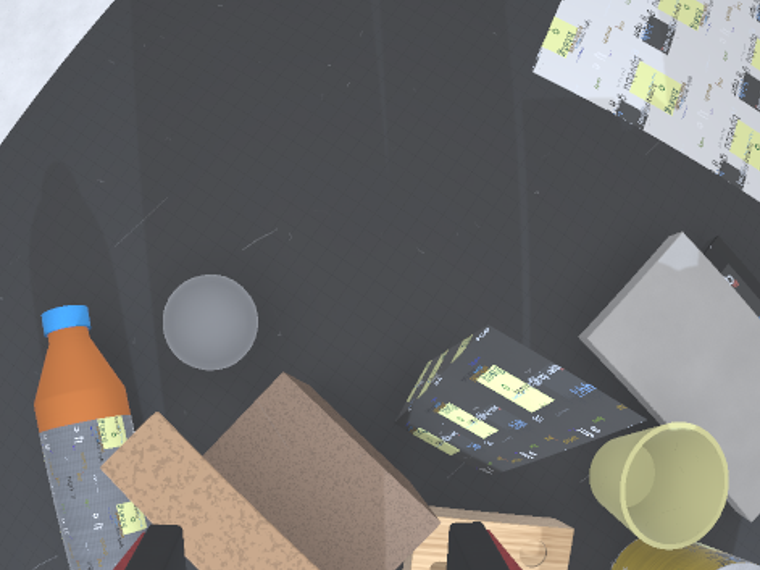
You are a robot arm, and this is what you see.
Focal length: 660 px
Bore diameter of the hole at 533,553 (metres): 0.017
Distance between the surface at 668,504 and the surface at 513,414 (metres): 0.165
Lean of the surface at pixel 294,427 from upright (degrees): 90
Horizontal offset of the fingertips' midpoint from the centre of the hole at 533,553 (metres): 0.123
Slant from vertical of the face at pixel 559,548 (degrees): 90
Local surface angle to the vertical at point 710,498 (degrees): 8
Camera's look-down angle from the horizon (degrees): 79
